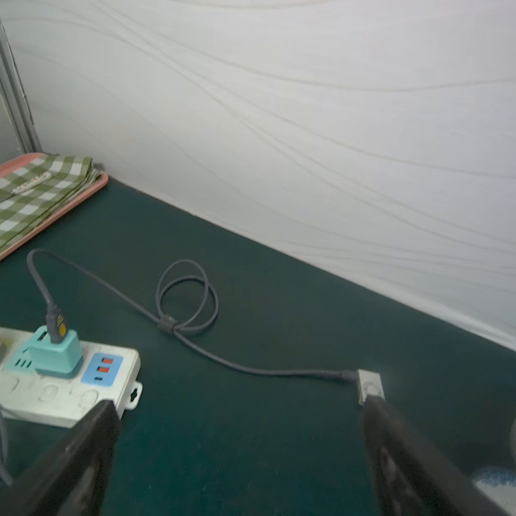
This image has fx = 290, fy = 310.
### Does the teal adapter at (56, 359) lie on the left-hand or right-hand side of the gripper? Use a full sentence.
Horizontally, the teal adapter at (56, 359) is offset from the gripper to the left.

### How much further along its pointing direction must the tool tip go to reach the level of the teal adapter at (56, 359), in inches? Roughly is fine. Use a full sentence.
Measured along the approach axis, the fingertips are short of the teal adapter at (56, 359) by 6 in.

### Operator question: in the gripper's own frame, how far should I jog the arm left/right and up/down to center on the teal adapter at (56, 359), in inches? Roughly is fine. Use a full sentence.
In the tool frame, pointing the fingers straight at the teal adapter at (56, 359) calls for a shift of 7 in to the left and 5 in down.

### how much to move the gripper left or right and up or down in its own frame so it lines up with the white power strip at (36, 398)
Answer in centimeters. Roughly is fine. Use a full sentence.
To line the gripper up with the white power strip at (36, 398) in its own frame, it should move 21 cm to the left and 17 cm down.

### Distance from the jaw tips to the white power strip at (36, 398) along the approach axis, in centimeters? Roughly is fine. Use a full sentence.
Only counting the approach direction, the white power strip at (36, 398) is forward of the fingertip plane by 14 cm.

